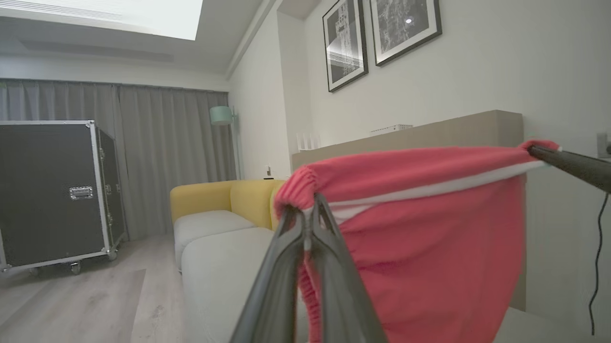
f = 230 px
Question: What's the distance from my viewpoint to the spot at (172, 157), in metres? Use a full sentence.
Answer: The spot at (172, 157) is at a depth of 3.235 m.

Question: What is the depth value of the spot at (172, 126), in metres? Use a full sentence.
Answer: Seen from the camera, the spot at (172, 126) lies at a depth of 3.250 m.

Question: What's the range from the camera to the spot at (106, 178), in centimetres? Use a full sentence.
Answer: The spot at (106, 178) lies at roughly 213.9 cm from the camera.

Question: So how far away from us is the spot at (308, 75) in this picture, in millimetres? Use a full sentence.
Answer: The camera is separated from the spot at (308, 75) by 2169 mm.

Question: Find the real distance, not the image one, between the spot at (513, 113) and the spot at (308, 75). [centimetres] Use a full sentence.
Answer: The straight-line distance between the spot at (513, 113) and the spot at (308, 75) is 169.7 cm.

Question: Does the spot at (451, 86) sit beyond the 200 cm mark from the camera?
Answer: no

